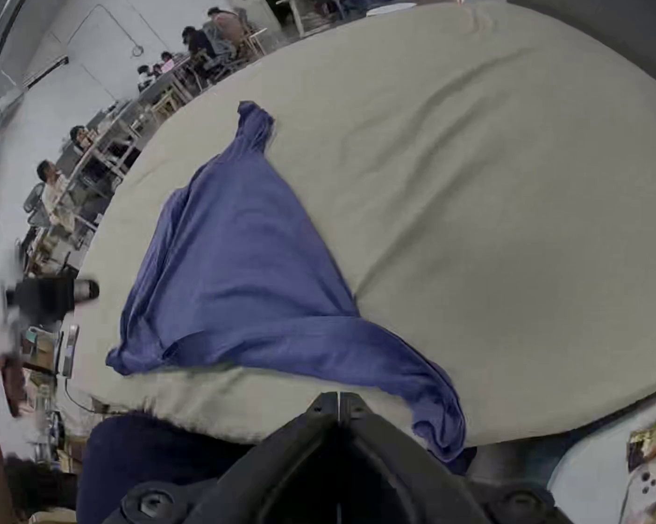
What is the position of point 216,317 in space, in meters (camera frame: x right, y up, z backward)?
(-0.138, -0.066, -0.304)

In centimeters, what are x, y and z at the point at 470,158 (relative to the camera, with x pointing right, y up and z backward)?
(17.1, 12.8, -27.9)

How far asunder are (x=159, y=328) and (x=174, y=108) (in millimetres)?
5069

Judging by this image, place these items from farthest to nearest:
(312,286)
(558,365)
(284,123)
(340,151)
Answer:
(284,123) → (340,151) → (312,286) → (558,365)

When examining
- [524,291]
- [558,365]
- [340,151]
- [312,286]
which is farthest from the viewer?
[340,151]

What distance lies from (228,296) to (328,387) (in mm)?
170

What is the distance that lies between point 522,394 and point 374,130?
1.259 feet

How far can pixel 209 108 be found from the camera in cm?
88.7

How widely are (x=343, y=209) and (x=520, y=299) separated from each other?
21.8cm

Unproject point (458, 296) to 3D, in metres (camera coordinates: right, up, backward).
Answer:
(0.116, -0.030, -0.216)

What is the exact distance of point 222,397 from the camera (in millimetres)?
258

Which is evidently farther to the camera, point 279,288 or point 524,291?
point 279,288

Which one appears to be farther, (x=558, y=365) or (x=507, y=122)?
(x=507, y=122)

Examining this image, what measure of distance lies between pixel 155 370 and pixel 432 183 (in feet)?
1.489

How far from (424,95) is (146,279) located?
57.6 cm

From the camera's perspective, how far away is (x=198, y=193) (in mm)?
454

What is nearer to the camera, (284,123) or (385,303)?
(385,303)

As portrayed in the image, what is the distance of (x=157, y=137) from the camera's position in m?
1.138

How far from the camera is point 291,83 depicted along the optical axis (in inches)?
24.98

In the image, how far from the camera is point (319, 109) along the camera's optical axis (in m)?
0.476

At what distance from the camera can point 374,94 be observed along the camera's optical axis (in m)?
0.430

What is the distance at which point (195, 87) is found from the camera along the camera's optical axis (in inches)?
153.32

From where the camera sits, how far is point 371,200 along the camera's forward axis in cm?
30.7
